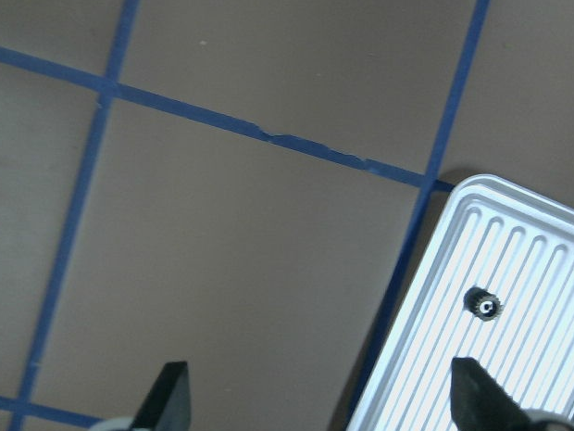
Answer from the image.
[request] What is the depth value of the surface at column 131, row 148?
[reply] 0.30 metres.
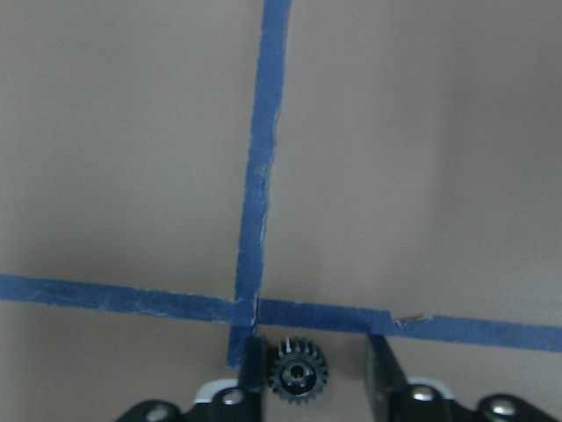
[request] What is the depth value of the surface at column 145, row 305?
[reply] 0.15 metres.
